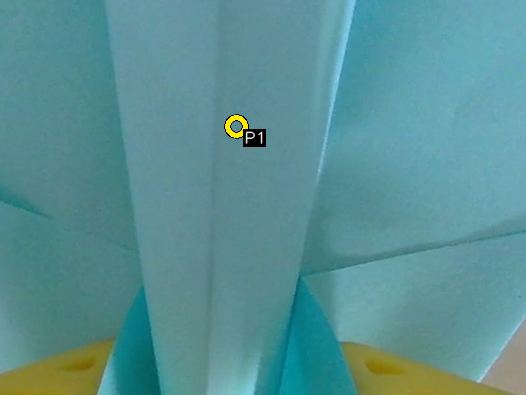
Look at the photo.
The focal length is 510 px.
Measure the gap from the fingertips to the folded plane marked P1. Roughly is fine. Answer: Around 45 millimetres.
